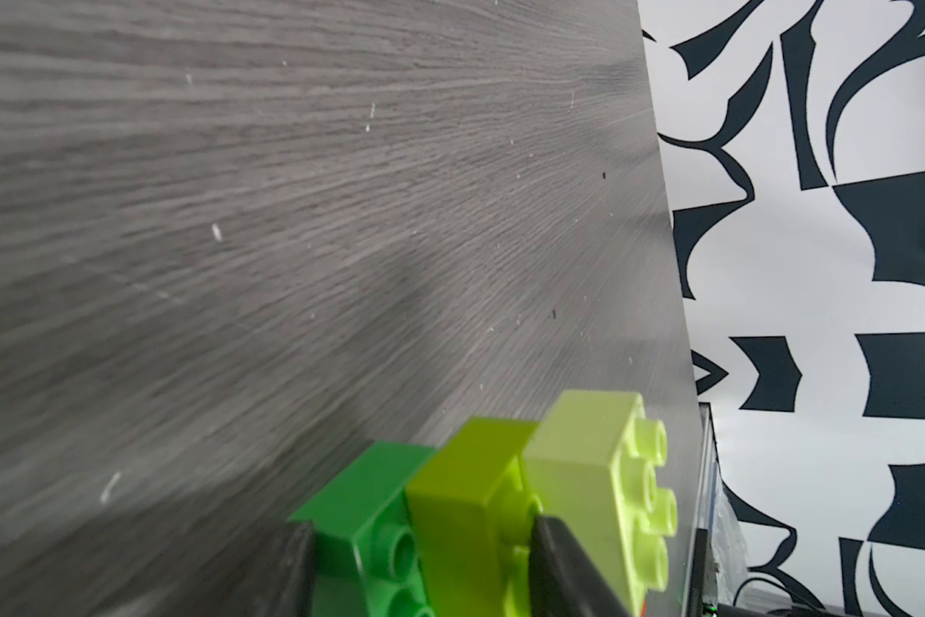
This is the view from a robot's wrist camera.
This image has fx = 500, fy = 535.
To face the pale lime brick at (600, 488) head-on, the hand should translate three centimetres right and two centimetres up.
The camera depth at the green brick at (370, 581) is eight centimetres.
